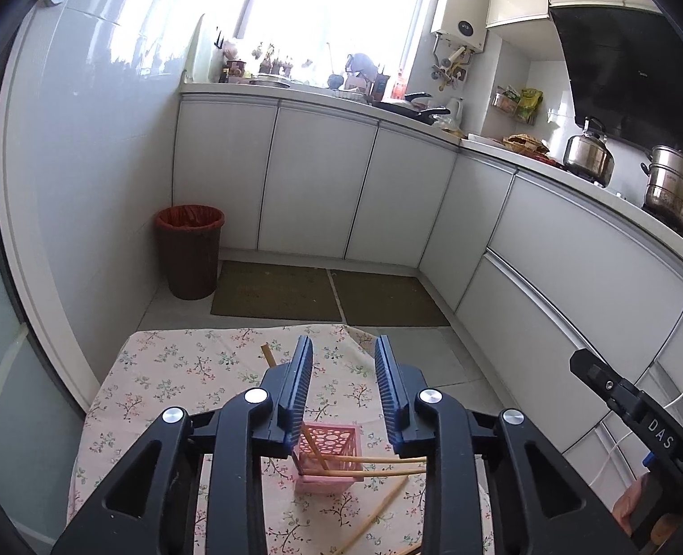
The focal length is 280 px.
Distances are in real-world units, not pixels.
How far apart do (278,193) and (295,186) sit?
0.241ft

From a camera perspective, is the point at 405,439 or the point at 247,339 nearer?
the point at 405,439

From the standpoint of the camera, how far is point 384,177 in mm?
1104

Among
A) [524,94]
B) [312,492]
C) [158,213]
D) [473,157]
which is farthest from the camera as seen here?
[524,94]

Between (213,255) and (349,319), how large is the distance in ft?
1.861

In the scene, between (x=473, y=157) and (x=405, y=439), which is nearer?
(x=405, y=439)

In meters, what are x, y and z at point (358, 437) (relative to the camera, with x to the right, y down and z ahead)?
(0.019, 0.190, 0.288)

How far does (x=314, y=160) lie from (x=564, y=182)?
893mm

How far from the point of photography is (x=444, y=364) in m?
0.947

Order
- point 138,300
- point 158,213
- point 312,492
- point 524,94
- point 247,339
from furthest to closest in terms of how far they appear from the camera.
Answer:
1. point 524,94
2. point 158,213
3. point 138,300
4. point 247,339
5. point 312,492

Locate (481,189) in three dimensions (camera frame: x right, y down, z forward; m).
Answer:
(0.553, -0.349, 0.953)

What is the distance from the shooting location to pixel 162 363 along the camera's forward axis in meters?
0.402

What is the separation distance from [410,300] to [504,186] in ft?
2.211

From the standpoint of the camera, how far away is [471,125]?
132.9 cm

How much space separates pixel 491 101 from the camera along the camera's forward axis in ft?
3.807

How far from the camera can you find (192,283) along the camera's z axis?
35.42 inches

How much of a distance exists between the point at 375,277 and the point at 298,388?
1293 mm

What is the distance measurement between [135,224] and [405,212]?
1.088 metres

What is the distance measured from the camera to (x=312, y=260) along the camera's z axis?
128.6 cm

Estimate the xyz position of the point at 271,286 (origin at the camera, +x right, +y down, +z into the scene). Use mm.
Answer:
(-290, 35, 1125)

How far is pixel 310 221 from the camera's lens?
1.160 metres

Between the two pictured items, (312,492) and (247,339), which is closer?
(312,492)

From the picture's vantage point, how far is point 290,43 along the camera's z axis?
1.160 m
